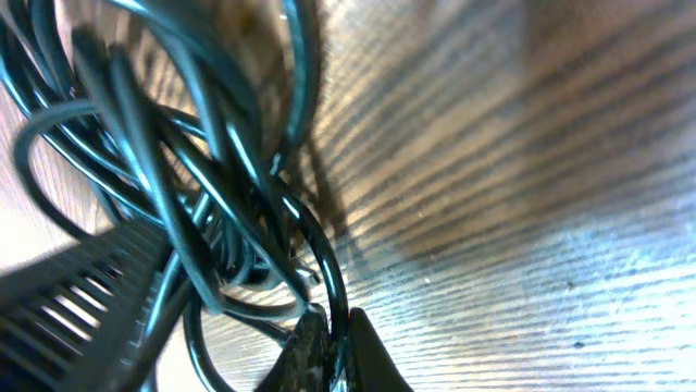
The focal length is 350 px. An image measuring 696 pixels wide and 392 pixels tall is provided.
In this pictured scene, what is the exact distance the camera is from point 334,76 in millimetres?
76

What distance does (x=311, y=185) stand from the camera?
0.098m

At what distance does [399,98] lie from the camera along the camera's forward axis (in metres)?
0.071

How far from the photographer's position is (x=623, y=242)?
0.063m

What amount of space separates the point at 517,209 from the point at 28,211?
0.365 m

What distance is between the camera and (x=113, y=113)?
2.98 inches

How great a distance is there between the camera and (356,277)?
4.28 inches

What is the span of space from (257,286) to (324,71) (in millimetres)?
74

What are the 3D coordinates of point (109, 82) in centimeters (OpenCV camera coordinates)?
(-5.1, -2.4, 7.6)

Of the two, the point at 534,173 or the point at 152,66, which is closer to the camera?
the point at 534,173

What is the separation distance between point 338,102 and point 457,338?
7.3 centimetres

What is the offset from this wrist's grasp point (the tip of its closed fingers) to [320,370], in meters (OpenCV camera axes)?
(-0.004, -0.004, -0.033)

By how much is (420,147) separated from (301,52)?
3.2 centimetres

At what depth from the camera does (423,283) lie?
0.095 metres

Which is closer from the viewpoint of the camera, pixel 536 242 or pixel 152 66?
pixel 536 242

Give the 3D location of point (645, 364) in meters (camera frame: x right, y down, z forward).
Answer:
(0.063, 0.036, 0.074)

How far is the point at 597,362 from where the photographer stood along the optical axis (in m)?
0.080

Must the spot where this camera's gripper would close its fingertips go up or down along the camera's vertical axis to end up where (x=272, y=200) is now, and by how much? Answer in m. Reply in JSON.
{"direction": "up", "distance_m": 0.033}

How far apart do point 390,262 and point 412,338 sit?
3.1 cm

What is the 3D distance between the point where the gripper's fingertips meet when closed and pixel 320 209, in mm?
32

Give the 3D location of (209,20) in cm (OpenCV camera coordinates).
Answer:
(-3.1, -4.0, 8.0)

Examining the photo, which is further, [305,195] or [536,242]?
[305,195]

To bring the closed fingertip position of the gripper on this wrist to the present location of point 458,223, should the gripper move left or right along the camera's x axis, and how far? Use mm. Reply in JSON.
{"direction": "right", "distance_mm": 26}

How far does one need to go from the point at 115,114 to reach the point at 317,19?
0.157 feet

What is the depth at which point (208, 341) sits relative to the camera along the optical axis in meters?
0.221
